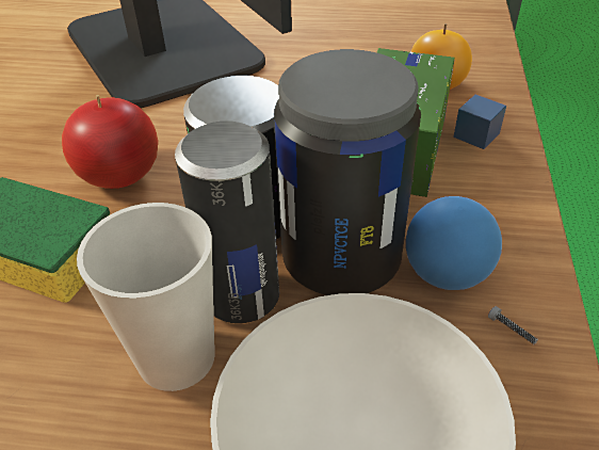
I'm trying to figure out if the block near x=479, y=122 or the jar near x=345, y=167 is closer to the camera. Which?
Answer:
The jar is in front.
Could you estimate how far the sponge near x=29, y=237 is from the camera, in metres? No need to be exact.
Answer:
It's 0.43 metres away.
In this picture, how far from the camera is the ball near x=453, y=243, in metres? No need to be exact.
Answer:
I'd estimate 0.39 metres.
Which one is closer to the lens, the spot at pixel x=589, y=293 or the spot at pixel x=596, y=132, in this image?
Answer:
That would be the spot at pixel x=589, y=293.
Guess how far the spot at pixel x=54, y=258 is from the lens. (Unit: metres) No need to be exact.
Answer:
I'd estimate 0.42 metres.
What's the distance from my viewpoint to the spot at pixel x=552, y=171, in metres? No need to be exact.
Answer:
Close to 1.73 metres.
Compare the depth of the spot at pixel x=190, y=229 and the spot at pixel x=58, y=80; which is closer to the camera?
Answer:
The spot at pixel x=190, y=229, I think.
